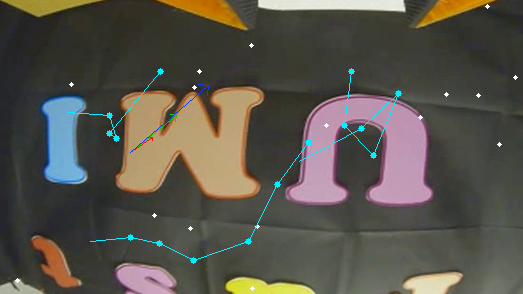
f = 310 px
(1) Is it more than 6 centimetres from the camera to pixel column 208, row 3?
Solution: Yes.
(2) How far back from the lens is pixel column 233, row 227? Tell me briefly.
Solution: It's roughly 65.2 centimetres from the lens.
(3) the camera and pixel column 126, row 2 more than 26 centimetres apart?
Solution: Yes.
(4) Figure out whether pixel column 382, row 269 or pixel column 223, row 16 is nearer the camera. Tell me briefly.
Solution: Going with pixel column 223, row 16.
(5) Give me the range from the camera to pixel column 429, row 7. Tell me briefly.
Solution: I'd say 10.4 centimetres.
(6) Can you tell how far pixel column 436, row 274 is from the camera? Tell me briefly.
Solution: Somewhere near 61.2 centimetres.
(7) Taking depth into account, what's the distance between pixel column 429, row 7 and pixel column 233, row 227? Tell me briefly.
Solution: Around 62.7 centimetres.
